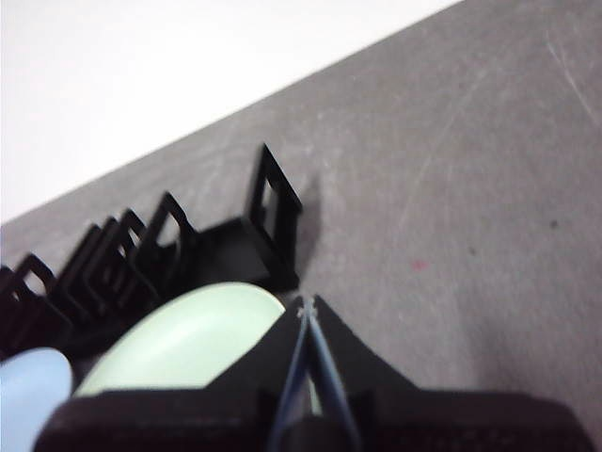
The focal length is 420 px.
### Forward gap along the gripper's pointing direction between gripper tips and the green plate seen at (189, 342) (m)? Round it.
Around 0.16 metres forward.

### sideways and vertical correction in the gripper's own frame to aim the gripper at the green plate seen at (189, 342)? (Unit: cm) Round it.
Move the gripper 9 centimetres left and 13 centimetres down.

